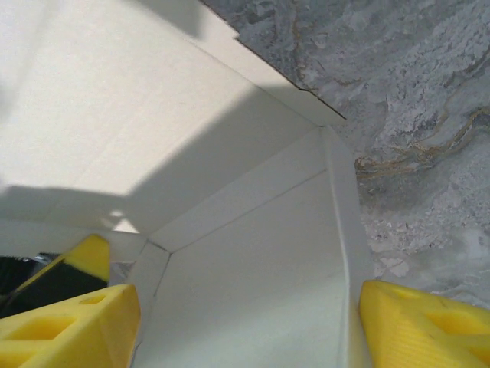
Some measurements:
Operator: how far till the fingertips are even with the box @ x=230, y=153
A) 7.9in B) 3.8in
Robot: B
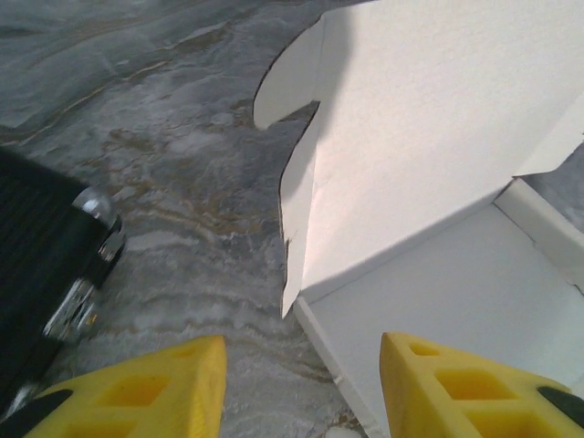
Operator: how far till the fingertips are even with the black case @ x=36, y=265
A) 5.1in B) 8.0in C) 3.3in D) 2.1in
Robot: D
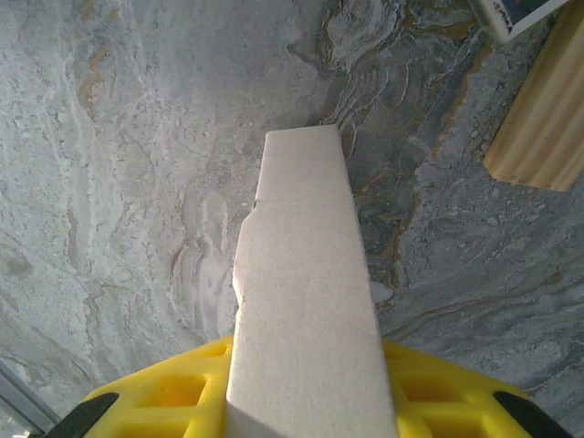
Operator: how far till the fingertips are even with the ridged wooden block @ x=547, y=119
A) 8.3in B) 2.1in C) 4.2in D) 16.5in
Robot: B
